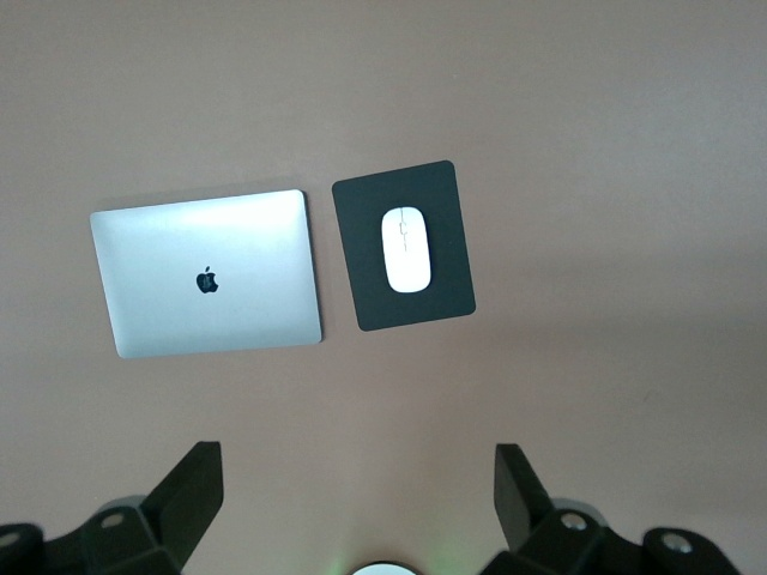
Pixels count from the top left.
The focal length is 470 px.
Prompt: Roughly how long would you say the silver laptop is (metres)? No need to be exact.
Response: 0.30

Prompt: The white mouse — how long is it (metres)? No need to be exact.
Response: 0.11

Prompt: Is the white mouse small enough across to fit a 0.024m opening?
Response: no

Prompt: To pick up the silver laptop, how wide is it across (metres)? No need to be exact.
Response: 0.21

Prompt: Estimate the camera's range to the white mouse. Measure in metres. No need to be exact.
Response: 0.61

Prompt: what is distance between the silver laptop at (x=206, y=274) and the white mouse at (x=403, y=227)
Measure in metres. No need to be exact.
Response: 0.28

